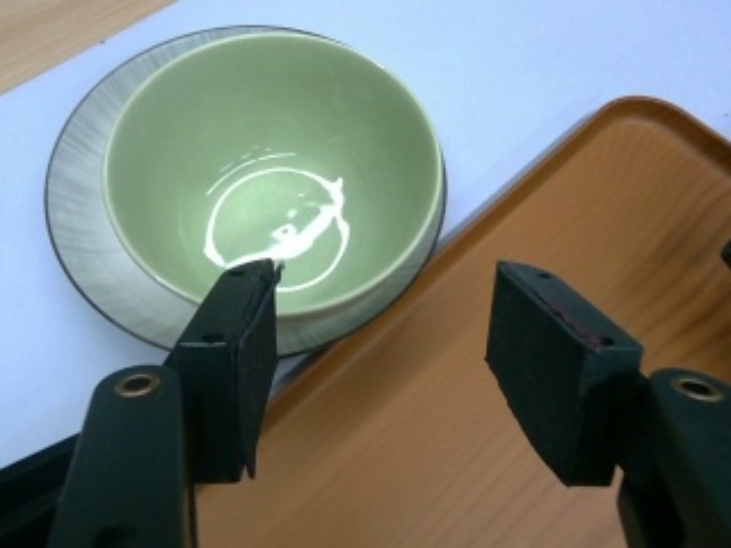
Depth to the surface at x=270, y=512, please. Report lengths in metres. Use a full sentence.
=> The depth of the surface at x=270, y=512 is 0.19 m.
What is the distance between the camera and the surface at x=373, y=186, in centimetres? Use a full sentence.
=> The range from the camera to the surface at x=373, y=186 is 24 cm.
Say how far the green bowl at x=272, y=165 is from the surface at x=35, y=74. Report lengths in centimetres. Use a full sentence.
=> The Euclidean distance from the green bowl at x=272, y=165 to the surface at x=35, y=74 measures 18 cm.
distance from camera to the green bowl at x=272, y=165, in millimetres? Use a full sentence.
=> From the lens, the green bowl at x=272, y=165 is about 254 mm away.
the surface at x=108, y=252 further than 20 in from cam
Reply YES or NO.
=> NO.
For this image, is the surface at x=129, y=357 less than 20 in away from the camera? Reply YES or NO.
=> YES.
